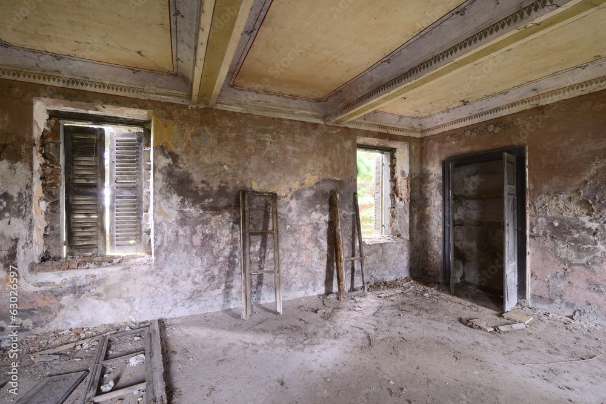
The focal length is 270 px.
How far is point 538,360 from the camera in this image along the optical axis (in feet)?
7.75

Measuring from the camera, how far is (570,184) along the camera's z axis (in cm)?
307

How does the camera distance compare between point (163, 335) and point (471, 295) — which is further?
point (471, 295)

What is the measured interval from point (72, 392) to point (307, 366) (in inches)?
68.1

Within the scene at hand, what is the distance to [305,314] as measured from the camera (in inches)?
128

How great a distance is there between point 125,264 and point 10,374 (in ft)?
3.69

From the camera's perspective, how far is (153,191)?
9.88ft

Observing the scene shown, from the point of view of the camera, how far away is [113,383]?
6.61 feet

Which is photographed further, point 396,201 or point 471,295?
point 396,201

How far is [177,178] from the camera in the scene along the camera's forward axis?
3.09 m

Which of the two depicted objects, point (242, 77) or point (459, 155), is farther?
point (459, 155)

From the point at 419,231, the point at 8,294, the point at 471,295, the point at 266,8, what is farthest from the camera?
the point at 419,231

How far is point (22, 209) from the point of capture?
2572 mm

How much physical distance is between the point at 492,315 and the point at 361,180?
845 cm

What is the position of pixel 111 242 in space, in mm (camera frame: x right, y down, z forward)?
(-2816, 598, 3973)

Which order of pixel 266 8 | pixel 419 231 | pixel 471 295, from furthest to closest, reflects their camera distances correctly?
pixel 419 231, pixel 471 295, pixel 266 8

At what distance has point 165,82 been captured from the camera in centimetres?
298

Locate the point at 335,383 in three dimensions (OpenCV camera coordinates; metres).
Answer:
(0.25, 1.38, 2.05)

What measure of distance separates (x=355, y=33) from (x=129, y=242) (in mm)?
4035

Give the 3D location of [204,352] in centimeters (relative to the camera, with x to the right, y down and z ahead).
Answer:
(-89, 137, 244)

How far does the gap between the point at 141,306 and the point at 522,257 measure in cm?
464

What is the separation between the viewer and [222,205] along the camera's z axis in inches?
130

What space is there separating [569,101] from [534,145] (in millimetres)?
550
